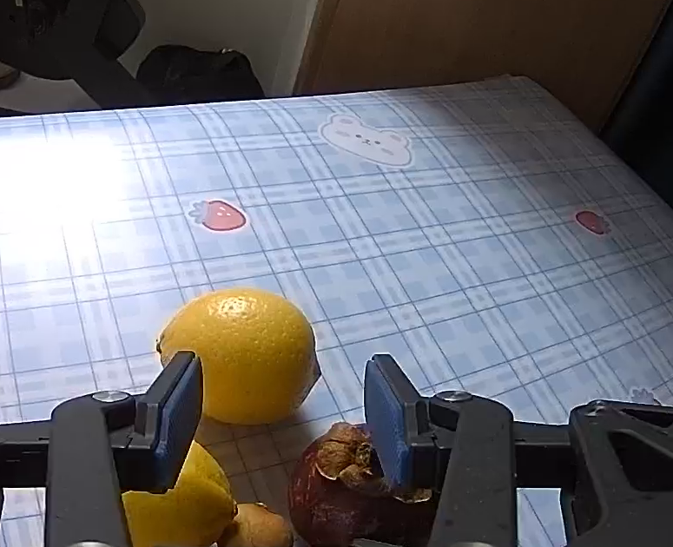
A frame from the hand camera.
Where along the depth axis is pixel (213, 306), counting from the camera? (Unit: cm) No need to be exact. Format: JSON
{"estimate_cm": 24}
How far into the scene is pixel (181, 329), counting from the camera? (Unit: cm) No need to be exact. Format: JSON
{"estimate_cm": 24}
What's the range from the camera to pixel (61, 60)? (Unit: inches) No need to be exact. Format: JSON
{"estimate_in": 34}
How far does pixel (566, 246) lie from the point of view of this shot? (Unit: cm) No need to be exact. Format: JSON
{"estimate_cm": 40}
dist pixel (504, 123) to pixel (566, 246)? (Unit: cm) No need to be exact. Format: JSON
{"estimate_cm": 13}
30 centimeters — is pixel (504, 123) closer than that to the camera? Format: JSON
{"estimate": false}
